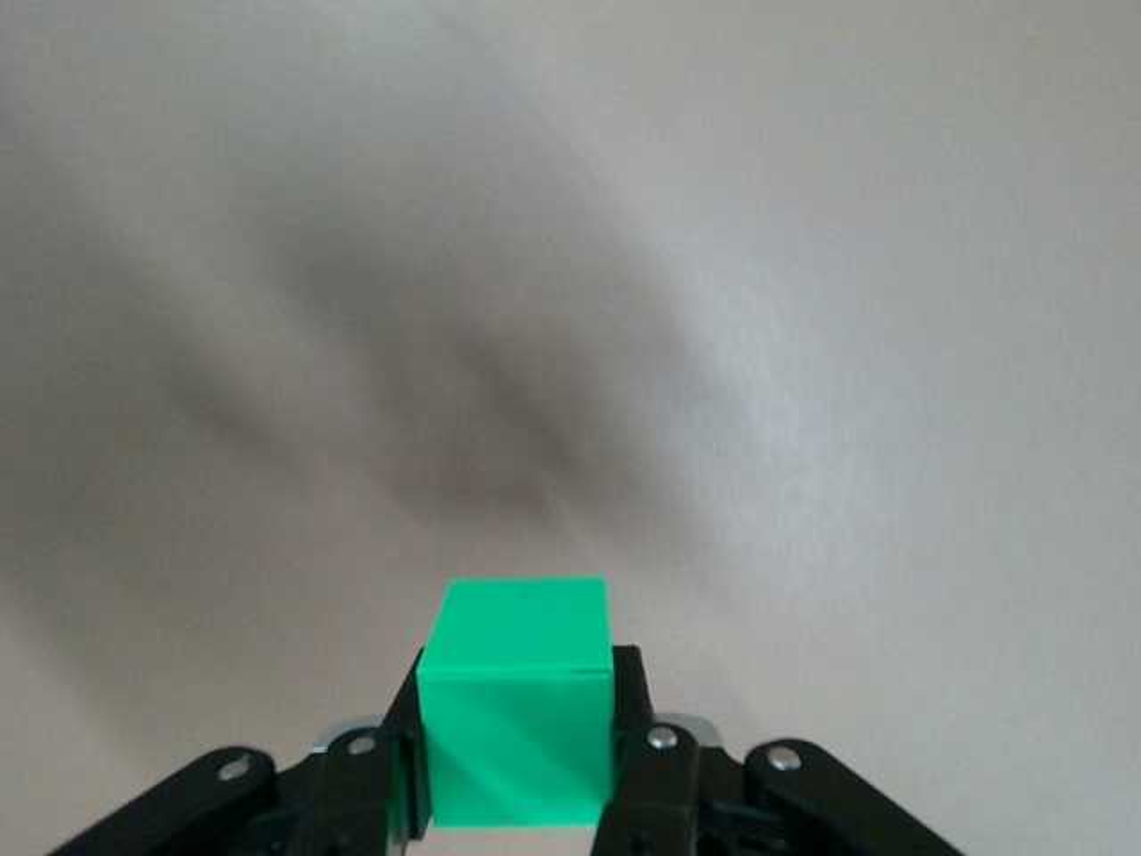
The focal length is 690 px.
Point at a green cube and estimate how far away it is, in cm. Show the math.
Pixel: (519, 723)
Edge pixels: (419, 703), (614, 703)
Size in pixels = 614 - 419 = 195 px
Real size ≈ 3.5 cm
Depth = focal length * real size / size in pixels = 690 * 3.5 / 195 = 12.4 cm
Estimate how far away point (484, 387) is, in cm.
24.0
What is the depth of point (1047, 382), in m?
0.224
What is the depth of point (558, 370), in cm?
23.7
